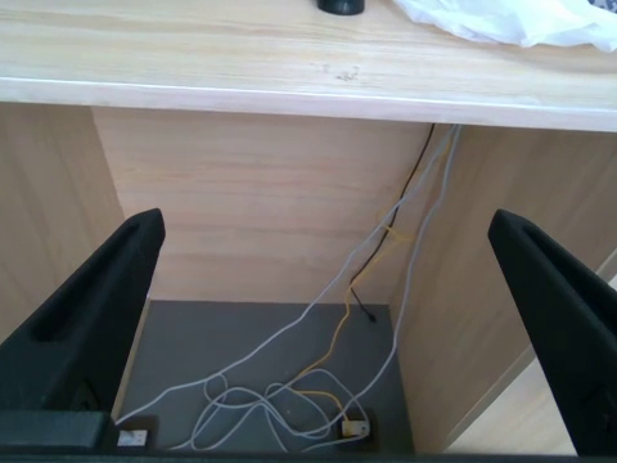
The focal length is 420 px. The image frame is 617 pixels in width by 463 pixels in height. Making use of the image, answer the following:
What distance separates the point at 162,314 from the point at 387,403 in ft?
2.31

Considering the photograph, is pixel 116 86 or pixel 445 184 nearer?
pixel 116 86

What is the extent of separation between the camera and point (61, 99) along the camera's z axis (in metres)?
0.27

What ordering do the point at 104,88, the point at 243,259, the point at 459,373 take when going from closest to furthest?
the point at 104,88, the point at 459,373, the point at 243,259

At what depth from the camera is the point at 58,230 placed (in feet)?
2.47

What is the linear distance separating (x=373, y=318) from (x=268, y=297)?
33.3cm

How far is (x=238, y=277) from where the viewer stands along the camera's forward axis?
126.6 cm

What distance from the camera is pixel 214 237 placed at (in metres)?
1.14

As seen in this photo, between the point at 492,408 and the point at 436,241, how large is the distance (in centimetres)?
37.9

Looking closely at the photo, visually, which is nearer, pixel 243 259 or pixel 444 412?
pixel 444 412

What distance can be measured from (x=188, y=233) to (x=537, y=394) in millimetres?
848

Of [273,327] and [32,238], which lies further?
[273,327]

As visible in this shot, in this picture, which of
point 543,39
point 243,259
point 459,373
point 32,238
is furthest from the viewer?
point 243,259

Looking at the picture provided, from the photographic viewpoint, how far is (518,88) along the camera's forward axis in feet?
1.03

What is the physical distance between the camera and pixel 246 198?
3.437ft

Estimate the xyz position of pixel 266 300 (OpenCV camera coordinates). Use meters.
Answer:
(-0.128, 0.217, 1.351)

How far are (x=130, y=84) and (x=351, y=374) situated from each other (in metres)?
1.10

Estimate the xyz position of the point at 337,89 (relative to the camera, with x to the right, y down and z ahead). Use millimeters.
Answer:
(20, -94, 289)

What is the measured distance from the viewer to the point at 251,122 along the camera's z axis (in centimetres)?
90.3

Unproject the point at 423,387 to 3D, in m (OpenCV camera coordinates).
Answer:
(0.285, 0.386, 1.064)

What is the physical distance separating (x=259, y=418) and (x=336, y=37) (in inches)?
40.04

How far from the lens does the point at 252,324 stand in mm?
1300

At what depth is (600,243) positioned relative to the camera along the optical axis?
0.51 metres
